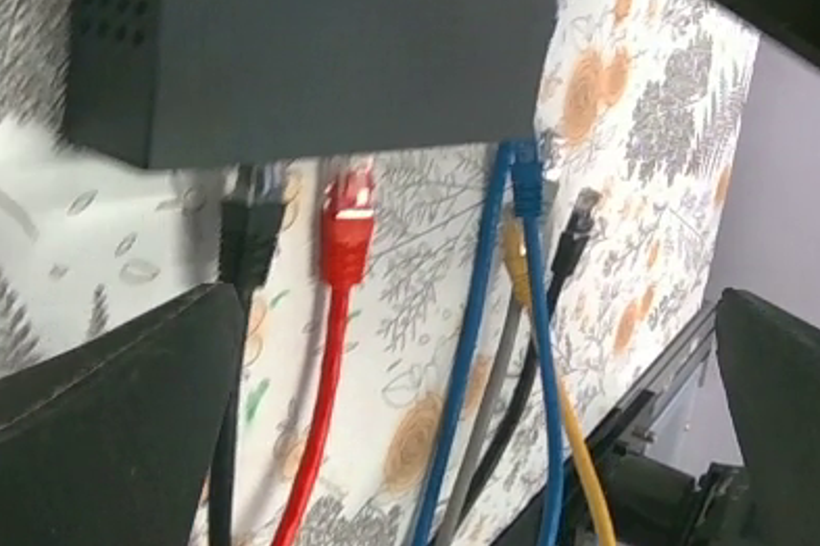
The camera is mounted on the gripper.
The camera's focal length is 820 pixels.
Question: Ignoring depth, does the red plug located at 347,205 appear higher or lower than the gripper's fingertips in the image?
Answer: Higher.

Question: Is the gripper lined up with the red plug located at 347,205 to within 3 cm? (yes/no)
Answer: No

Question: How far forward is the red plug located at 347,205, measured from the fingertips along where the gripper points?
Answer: Approximately 6 cm.

